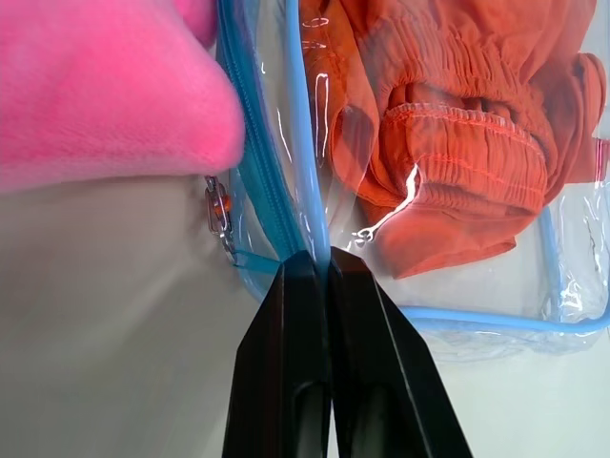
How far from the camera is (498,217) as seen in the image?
0.478 feet

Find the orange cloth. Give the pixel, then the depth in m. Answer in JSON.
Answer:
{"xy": [458, 143], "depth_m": 0.126}

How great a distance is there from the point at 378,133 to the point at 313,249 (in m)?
0.052

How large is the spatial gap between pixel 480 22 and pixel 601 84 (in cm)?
6.9

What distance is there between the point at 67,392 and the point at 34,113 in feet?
0.233

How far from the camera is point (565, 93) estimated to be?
0.158 metres

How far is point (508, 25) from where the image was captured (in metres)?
0.144

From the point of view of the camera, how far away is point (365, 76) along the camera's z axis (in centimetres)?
11.4

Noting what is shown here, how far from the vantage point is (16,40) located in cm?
6.3

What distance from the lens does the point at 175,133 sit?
81mm

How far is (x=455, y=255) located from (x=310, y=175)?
82mm

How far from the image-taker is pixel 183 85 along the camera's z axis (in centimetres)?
7.7

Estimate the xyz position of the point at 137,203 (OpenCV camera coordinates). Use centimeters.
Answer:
(-4.9, -0.7, 11.4)

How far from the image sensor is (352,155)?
118 millimetres

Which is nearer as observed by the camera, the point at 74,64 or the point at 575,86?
the point at 74,64

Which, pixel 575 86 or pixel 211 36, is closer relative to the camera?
pixel 211 36

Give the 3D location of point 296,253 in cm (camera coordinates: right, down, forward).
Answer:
(-0.1, 0.6, 8.7)

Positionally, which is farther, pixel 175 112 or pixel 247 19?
pixel 247 19
